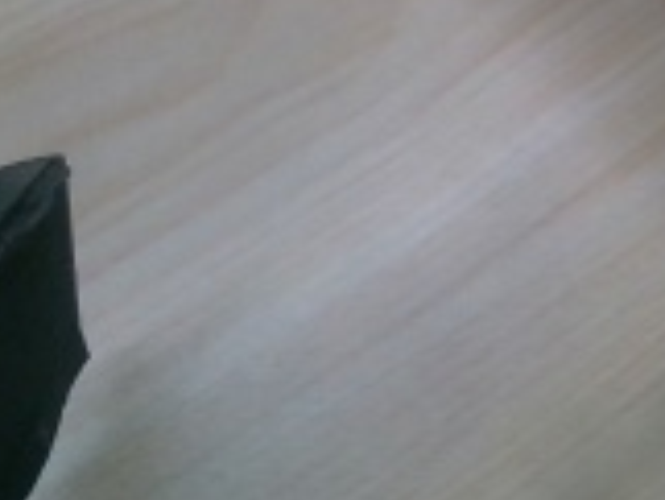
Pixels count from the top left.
the spot at pixel column 171, row 138 depth value (inches): 5.7
the spot at pixel column 485, row 398 depth from viewpoint (inches): 5.2
the spot at pixel column 559, row 225 depth (from camera) (inches): 5.7
estimated depth of the spot at pixel column 353, row 39 (inches): 6.1
d(the spot at pixel column 171, row 138, the spot at pixel column 559, row 225) (inches): 2.5
